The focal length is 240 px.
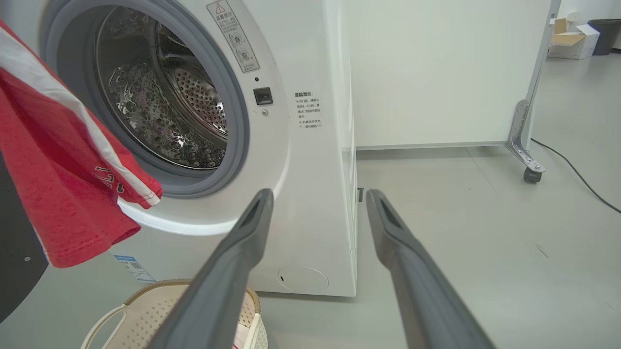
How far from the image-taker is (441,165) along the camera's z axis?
3.105ft

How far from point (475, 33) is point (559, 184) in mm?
557

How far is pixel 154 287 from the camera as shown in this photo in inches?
18.78

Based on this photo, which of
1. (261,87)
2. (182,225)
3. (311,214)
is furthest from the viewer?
(182,225)

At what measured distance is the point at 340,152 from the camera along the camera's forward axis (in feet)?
1.06

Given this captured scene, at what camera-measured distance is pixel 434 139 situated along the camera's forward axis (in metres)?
0.91

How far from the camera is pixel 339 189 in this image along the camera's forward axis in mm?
356

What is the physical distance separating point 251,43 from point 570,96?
1973mm

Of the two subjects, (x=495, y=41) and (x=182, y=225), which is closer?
(x=182, y=225)

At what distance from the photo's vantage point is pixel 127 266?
59.5 cm

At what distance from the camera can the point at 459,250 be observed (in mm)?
608

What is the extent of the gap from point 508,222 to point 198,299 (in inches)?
32.98

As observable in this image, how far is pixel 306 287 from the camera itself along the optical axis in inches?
20.85

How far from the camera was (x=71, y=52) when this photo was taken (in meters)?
0.33

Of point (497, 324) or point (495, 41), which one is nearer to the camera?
point (497, 324)

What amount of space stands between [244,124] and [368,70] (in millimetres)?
638

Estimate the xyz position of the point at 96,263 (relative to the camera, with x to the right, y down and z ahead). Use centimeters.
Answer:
(-71.0, 23.3, 75.6)

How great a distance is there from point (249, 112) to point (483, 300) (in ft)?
1.95

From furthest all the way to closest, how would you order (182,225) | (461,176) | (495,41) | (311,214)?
1. (461,176)
2. (495,41)
3. (182,225)
4. (311,214)

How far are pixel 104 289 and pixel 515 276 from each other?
3.564 ft

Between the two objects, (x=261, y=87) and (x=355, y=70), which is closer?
(x=261, y=87)

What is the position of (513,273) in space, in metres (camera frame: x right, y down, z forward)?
(0.469, 0.185, 0.530)

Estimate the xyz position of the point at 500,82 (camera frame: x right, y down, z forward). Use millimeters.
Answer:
(618, -363, 747)
